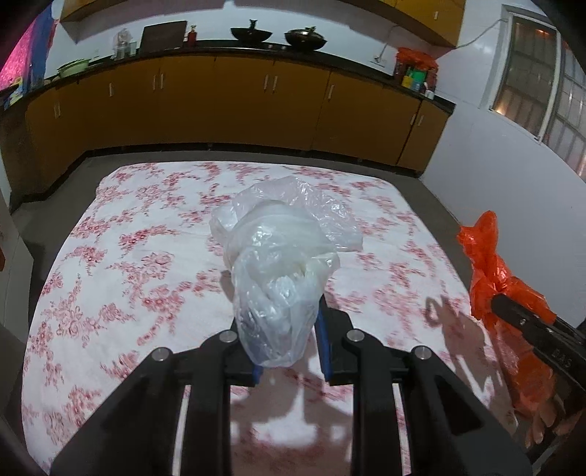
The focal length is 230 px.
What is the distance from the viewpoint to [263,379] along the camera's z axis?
147 mm

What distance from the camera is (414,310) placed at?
8.58 inches

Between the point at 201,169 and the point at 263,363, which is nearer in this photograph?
the point at 263,363

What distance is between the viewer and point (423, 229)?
0.340m

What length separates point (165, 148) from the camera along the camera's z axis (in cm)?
139.4

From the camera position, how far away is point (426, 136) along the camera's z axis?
1.577 metres

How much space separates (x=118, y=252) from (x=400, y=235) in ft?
1.235

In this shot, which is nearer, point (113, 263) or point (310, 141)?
point (113, 263)

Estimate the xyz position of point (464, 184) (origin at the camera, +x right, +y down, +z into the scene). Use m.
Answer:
(1.409, -0.451, 1.404)

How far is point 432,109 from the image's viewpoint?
1.387 meters

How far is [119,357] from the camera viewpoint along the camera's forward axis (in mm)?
125

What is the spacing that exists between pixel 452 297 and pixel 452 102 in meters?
2.105

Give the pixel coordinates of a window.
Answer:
(531,73)

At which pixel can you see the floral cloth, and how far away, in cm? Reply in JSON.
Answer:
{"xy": [128, 256], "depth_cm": 19.6}

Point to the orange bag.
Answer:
(490, 271)

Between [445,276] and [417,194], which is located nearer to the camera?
[445,276]

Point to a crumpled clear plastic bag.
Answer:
(281, 249)

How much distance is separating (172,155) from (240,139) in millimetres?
507

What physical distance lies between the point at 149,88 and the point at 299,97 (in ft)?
3.412

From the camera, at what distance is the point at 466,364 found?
0.555 ft

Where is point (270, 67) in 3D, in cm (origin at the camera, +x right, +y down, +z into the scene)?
(-13.4, -109.4, 111.8)
